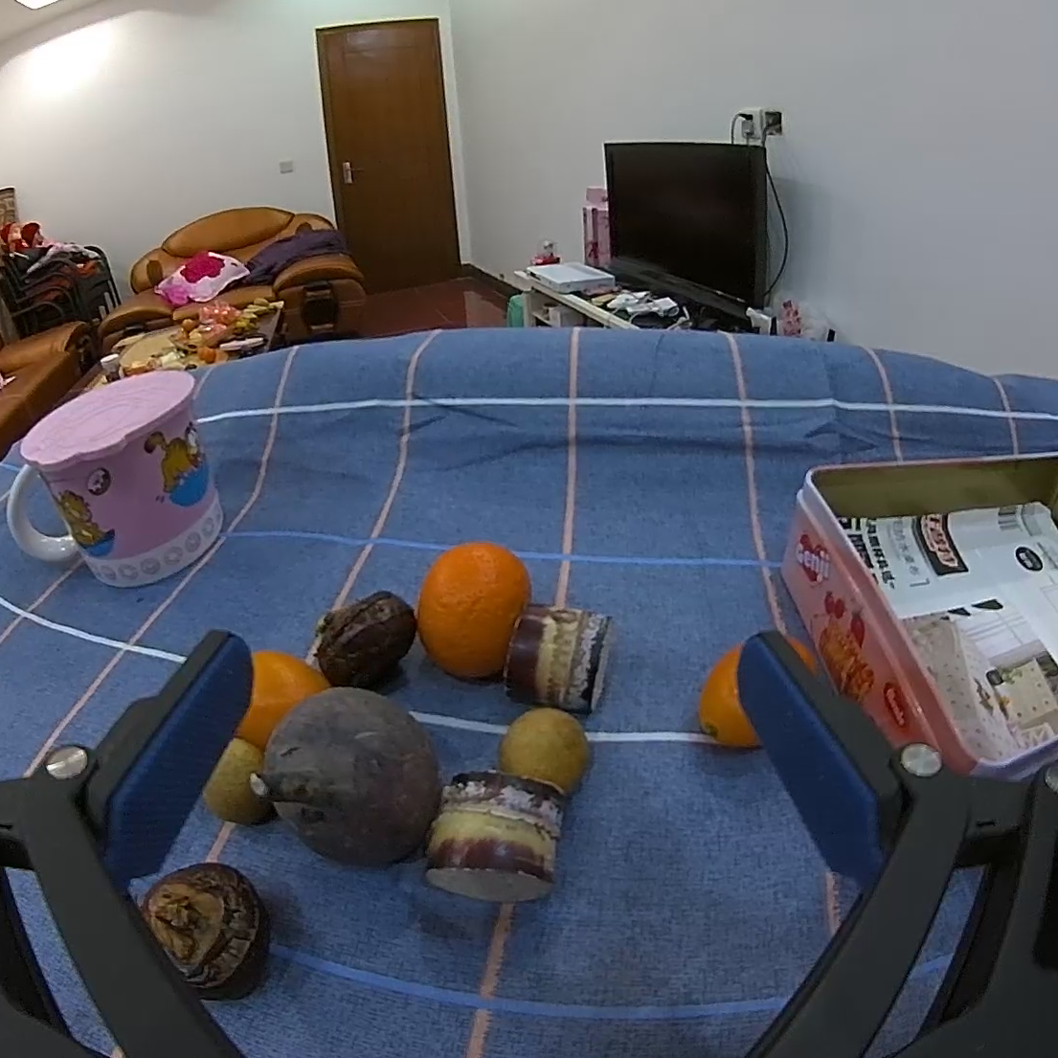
Q: Moving straight at a fixed speed, which of the green-brown fruit near 544,746 or the pink mug would take the camera more seconds to touch?
A: the pink mug
Q: If I put my fingers on the right side of the large orange near 474,595, from the camera's view, are they between the large orange near 474,595 and the pink mug?
A: no
Q: Splitting the image with a vertical line between the large orange near 474,595 and the smaller orange near 719,711, is the smaller orange near 719,711 in the right or left part?
A: right
Q: If someone blew on the pink mug from the side facing away from the middle of the photo, which way would it drift in the image, right or left?
A: right
Q: Sliding a ruler held flat across the picture from its top edge downward, which of the green-brown fruit near 544,746 or the pink mug does the ruler reach first?
A: the pink mug
Q: If a level laser beam moves upward across the image from its bottom, which of the pink mug or the smaller orange near 719,711 does it cross first?
A: the smaller orange
